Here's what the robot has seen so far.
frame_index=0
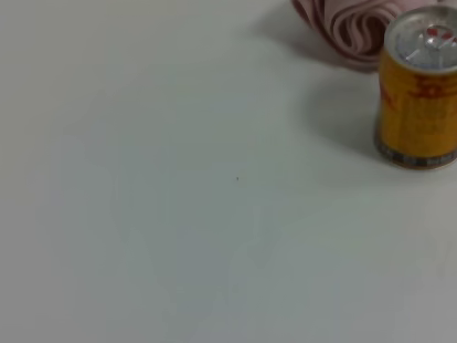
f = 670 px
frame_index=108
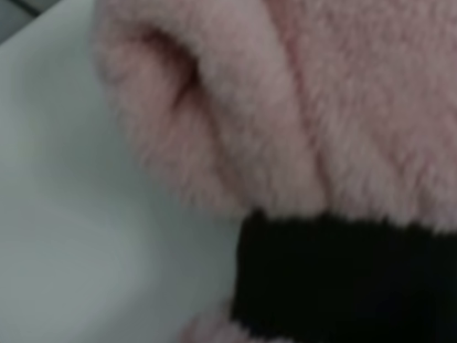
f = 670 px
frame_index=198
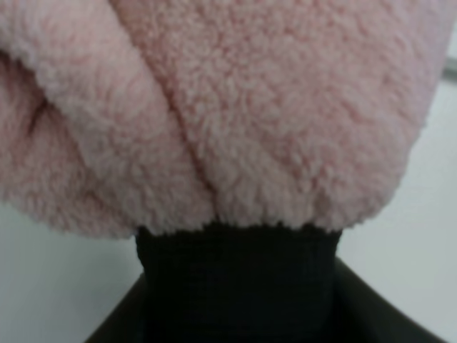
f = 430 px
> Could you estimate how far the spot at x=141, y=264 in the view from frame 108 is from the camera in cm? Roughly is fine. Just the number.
20
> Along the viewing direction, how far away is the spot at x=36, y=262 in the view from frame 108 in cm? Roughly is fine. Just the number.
20
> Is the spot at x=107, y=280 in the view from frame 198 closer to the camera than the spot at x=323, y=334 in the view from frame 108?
nope
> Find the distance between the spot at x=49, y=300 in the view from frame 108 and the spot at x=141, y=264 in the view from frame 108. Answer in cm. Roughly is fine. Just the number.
3
